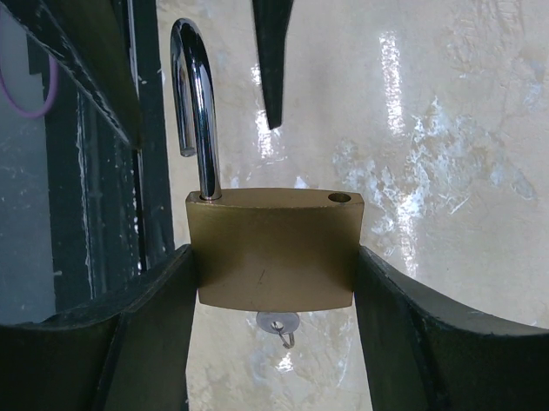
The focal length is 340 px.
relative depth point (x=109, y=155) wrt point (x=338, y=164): 6 centimetres
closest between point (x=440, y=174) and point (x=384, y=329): point (x=384, y=329)
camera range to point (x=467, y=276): 29 centimetres
